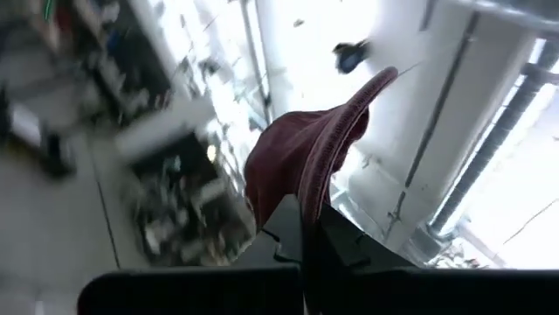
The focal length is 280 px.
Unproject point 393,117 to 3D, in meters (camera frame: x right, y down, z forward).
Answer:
(0.938, -0.356, 2.375)

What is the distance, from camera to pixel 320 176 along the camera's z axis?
8.9cm

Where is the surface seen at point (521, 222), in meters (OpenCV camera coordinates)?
(1.571, 0.409, 1.832)

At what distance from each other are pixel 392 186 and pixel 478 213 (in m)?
0.78

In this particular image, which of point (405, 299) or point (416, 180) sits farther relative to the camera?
point (416, 180)

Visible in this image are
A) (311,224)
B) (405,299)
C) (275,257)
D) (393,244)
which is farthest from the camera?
(393,244)

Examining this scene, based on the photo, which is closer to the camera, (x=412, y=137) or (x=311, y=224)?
(x=311, y=224)

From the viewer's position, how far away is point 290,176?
123 mm

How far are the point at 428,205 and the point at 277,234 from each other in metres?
2.71

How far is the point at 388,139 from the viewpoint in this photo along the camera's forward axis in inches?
99.67

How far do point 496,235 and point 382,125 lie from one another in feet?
3.89

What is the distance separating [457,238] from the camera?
224.0cm

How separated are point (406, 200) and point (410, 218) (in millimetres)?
188

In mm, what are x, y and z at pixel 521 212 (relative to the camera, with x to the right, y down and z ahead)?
(1550, 337, 1814)

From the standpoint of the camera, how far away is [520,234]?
185.7cm

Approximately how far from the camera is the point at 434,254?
223.6 cm

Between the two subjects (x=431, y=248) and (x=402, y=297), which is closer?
(x=402, y=297)

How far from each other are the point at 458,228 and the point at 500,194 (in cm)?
49.1

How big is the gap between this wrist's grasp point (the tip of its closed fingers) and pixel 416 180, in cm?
261.7

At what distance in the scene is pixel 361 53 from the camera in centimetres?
232.4

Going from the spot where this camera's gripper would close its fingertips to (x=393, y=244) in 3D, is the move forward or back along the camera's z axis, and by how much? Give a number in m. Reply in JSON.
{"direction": "forward", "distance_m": 2.986}

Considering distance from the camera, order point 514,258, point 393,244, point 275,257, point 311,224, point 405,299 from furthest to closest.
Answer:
point 393,244 > point 514,258 > point 311,224 > point 275,257 > point 405,299

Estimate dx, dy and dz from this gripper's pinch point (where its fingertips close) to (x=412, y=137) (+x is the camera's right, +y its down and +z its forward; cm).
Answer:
(105.4, -20.0, 218.6)

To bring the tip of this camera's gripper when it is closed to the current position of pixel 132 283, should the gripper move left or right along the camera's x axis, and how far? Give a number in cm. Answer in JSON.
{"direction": "left", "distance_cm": 2.9}

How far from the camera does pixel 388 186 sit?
2.79m

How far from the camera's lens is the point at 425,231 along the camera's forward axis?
2.28 m

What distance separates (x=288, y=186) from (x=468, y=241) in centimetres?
262.8
